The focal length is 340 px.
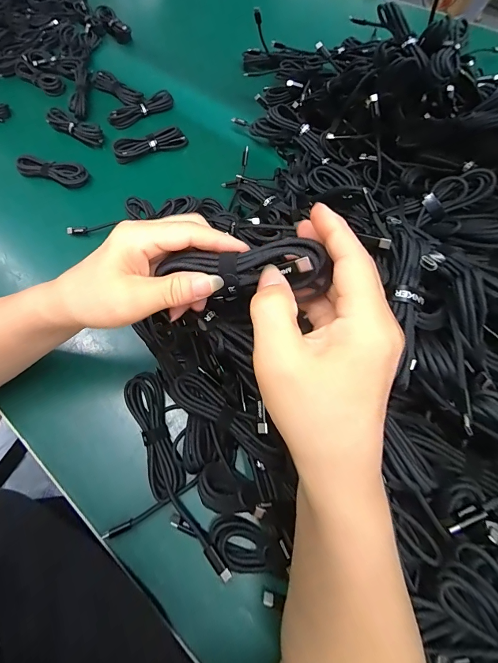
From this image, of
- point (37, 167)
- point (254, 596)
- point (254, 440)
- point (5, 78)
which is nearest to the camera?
point (254, 440)

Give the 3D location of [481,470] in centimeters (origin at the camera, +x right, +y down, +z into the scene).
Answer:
(17.0, 9.3, 32.2)

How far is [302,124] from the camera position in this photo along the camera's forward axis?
17.25 inches

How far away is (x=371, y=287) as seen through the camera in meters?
0.168

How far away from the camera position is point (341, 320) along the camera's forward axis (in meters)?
0.167

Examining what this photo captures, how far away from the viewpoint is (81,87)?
1.508ft

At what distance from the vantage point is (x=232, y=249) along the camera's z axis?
21.3 cm

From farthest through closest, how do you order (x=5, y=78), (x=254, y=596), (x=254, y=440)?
(x=5, y=78), (x=254, y=596), (x=254, y=440)

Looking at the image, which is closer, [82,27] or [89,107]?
[89,107]

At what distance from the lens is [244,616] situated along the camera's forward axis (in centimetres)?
33.5

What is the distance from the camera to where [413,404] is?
0.333m

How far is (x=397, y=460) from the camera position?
0.276m

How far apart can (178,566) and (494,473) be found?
0.867 feet

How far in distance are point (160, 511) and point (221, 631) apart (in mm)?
91

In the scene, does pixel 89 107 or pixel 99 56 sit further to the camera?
pixel 99 56

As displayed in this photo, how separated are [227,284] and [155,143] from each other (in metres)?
0.374

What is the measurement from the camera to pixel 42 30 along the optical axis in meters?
0.508

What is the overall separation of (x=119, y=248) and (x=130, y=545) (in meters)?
0.275

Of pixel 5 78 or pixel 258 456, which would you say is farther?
pixel 5 78

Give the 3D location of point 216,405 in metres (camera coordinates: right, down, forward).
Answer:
(-0.032, 0.054, 0.312)

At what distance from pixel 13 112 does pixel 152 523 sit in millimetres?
631

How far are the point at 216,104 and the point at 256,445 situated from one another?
52.8cm

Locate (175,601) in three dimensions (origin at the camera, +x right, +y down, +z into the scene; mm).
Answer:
(-68, 210, 339)
